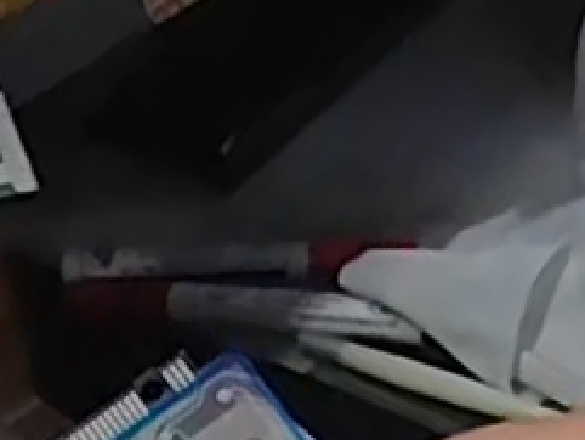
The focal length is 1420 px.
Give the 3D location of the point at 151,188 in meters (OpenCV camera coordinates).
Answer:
(-0.066, -0.015, 0.665)

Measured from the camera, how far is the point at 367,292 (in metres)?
0.509

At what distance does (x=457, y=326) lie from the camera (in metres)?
0.493

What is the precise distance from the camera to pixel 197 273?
1.823ft

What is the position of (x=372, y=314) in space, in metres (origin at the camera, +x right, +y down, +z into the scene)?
(0.029, 0.034, 0.511)

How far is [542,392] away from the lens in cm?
48.5

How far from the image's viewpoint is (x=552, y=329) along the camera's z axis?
1.609 feet

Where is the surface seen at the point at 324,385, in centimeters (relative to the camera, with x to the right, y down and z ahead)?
(1.1, 6.0, 51.2)

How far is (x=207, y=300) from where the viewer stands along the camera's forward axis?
21.31 inches

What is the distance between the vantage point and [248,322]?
1.748ft

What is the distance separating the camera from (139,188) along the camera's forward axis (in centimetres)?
66.5

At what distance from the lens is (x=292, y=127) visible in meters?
0.654
